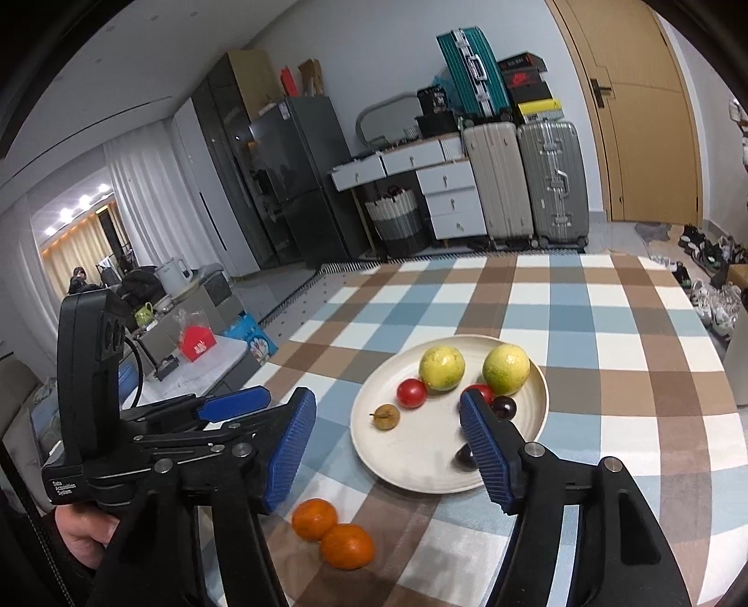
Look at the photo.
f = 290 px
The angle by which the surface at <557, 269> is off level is 0 degrees.
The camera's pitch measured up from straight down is 63 degrees.
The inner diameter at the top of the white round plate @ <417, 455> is 19cm.
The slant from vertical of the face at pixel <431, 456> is 89 degrees.
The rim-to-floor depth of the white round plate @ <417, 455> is 2cm.
